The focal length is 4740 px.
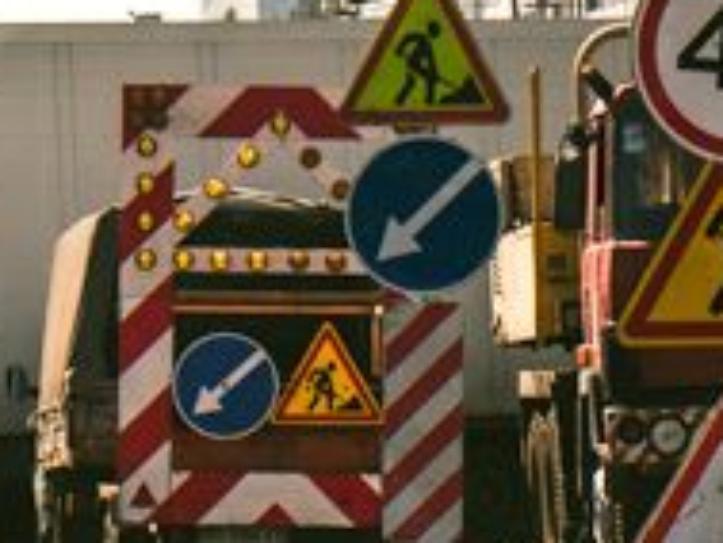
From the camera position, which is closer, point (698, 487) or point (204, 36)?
point (698, 487)

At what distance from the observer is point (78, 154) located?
34027 millimetres

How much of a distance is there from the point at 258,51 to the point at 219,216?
6969 millimetres

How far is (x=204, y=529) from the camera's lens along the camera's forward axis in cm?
2669

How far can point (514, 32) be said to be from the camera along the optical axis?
3420 centimetres

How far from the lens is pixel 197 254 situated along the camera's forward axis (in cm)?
2768

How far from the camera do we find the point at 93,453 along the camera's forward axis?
28065 mm

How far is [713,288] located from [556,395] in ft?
37.7

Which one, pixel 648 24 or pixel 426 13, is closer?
pixel 648 24

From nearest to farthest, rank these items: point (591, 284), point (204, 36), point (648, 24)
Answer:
1. point (648, 24)
2. point (591, 284)
3. point (204, 36)

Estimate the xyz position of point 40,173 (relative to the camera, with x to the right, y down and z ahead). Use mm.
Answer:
(-2301, -698, 33897)

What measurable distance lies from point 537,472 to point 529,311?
1.42 metres

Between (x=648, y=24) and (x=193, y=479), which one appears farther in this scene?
(x=193, y=479)

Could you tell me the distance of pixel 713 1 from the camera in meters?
13.4

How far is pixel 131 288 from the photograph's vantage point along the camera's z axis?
2711cm

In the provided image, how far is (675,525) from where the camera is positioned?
44.6 ft

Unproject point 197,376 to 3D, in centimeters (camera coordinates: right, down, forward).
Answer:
(-84, 54, 2413)

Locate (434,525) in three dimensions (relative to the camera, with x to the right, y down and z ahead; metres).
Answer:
(0.32, 1.11, 20.66)

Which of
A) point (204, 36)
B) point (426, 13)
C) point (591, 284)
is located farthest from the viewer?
point (204, 36)

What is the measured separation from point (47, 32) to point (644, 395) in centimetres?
1216

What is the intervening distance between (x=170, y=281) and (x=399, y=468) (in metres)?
6.67

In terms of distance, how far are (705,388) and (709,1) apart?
9.85 metres

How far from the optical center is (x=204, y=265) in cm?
2767
